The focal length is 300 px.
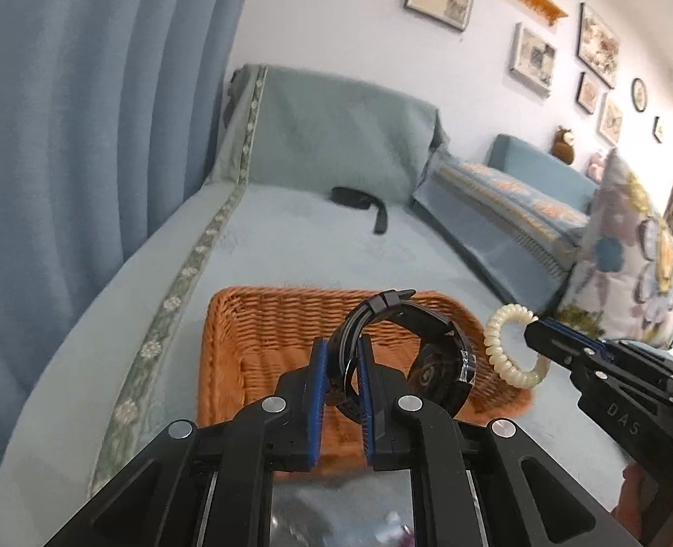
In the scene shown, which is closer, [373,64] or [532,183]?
[373,64]

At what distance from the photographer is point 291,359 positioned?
30.0cm

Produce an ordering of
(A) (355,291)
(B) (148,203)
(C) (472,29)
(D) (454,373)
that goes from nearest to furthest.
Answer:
(D) (454,373) → (A) (355,291) → (B) (148,203) → (C) (472,29)

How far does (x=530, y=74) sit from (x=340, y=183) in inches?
46.31

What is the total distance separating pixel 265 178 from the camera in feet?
3.264

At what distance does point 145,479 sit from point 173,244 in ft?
1.751

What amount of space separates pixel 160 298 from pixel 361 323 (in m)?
0.339

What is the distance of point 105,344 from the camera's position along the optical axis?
0.267 meters

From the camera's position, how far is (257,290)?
0.301m

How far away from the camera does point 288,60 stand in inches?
38.45

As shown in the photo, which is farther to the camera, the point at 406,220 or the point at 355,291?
the point at 406,220

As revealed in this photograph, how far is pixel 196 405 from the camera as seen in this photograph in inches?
9.34

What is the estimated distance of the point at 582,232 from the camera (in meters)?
0.488

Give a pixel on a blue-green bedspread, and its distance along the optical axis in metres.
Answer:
(294, 250), 0.563 metres

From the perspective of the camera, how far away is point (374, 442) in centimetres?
6.4

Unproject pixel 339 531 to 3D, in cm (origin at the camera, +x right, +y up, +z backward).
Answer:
(0.1, -18.8, -16.1)

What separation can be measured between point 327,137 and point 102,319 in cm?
91.5

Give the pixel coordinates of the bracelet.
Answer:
[497,351]

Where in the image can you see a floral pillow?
[639, 260]

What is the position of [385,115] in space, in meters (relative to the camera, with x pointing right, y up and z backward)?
(0.178, 0.583, -1.004)

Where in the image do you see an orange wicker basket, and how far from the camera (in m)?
(256,328), 0.305 m

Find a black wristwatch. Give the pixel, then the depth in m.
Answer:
[436, 364], 0.132 m
